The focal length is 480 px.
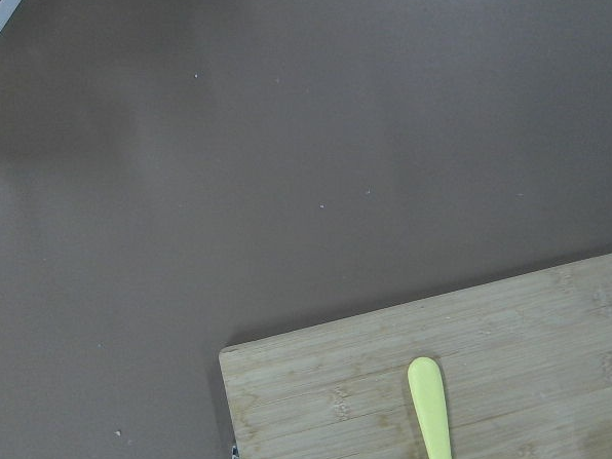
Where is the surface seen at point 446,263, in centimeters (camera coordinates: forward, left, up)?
(34.8, -10.2, -2.5)

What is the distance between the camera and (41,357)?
1.068 feet

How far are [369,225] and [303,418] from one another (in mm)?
141

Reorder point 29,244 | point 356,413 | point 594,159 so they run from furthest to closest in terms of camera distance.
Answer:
1. point 594,159
2. point 29,244
3. point 356,413

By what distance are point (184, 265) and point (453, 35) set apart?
270 mm

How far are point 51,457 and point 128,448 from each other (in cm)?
5.1

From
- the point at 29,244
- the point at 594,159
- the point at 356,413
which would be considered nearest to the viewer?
the point at 356,413

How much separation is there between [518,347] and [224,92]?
11.06 inches

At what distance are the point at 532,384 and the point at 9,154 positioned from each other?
0.404m

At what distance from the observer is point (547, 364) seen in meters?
0.333

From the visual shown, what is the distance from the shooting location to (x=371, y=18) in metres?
0.372

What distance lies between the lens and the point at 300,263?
0.343 meters

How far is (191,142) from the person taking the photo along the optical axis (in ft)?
1.153

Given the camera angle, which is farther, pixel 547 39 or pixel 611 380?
pixel 547 39

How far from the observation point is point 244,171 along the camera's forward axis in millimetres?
350

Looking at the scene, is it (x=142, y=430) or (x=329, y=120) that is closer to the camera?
(x=142, y=430)

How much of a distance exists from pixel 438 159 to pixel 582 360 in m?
0.177

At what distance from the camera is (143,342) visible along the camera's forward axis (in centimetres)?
33.0

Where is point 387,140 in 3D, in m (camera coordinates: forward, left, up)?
(0.359, -0.061, 0.067)

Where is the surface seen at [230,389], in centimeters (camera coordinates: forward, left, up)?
(31.4, 5.0, -10.6)

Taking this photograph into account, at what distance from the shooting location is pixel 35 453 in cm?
31.7

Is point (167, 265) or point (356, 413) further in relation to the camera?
point (167, 265)

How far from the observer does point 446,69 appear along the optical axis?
0.369m
